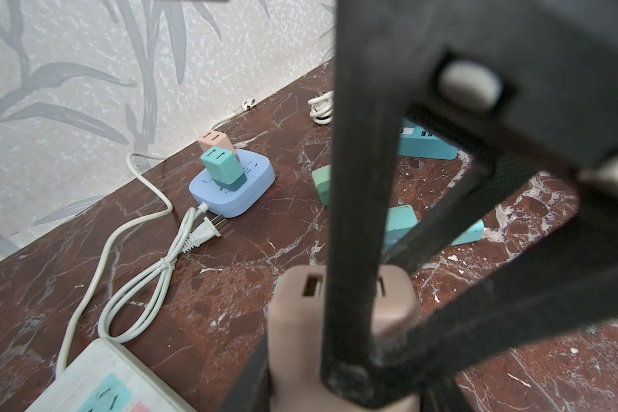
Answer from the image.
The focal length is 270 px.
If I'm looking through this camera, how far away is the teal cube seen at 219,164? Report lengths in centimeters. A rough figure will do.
About 33 centimeters from the camera.

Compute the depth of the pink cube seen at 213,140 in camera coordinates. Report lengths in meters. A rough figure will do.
The pink cube seen at 213,140 sits about 0.37 meters away.

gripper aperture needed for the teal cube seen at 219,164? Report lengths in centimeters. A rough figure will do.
4 centimeters or so.

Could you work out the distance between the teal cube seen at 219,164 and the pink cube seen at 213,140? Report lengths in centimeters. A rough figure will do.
It's about 6 centimeters.

